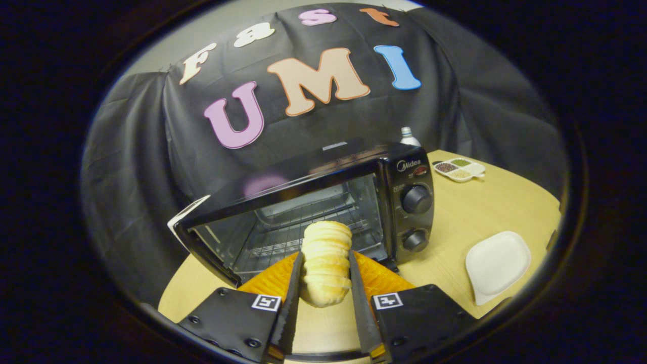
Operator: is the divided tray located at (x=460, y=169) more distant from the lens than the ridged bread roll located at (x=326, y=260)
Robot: yes
